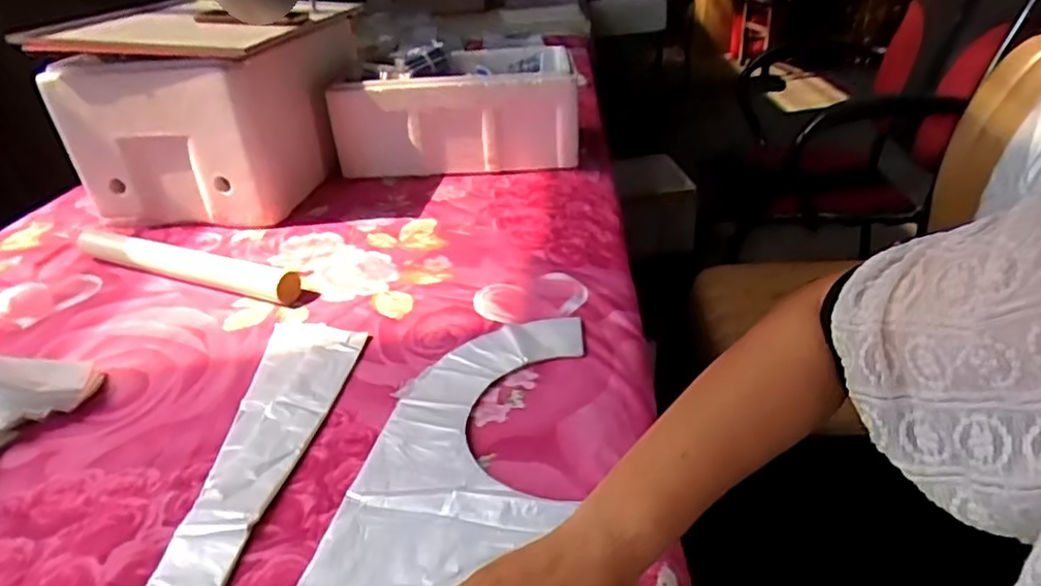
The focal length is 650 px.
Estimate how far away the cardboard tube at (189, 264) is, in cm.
81.8
